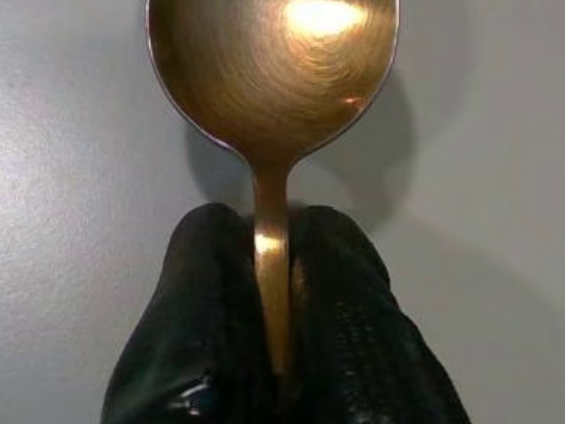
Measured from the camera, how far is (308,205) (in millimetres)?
108

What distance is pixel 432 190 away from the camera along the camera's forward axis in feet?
0.40

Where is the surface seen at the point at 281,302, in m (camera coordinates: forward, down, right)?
(0.090, 0.013, 0.000)

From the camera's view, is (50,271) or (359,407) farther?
(50,271)

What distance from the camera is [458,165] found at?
4.86 inches

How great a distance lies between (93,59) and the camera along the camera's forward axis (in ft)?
0.38

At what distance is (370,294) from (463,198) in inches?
2.13

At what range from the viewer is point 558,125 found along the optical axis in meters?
0.13

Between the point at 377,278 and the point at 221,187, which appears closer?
the point at 377,278

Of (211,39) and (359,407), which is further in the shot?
(211,39)

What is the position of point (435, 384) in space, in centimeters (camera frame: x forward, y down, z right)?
(6.7, 1.7, 1.5)

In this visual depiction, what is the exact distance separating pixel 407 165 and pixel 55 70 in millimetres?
69

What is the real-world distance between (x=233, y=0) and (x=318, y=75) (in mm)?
19

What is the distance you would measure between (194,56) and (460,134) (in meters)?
0.06

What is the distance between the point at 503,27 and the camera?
0.429ft

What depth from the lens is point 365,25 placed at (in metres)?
0.11

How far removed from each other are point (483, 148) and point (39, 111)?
0.08 metres

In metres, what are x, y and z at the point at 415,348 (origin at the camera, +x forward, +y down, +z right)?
(0.070, 0.015, 0.014)

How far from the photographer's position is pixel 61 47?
0.11m

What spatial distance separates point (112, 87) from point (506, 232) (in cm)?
7.8

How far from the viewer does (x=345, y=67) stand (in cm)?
10.8
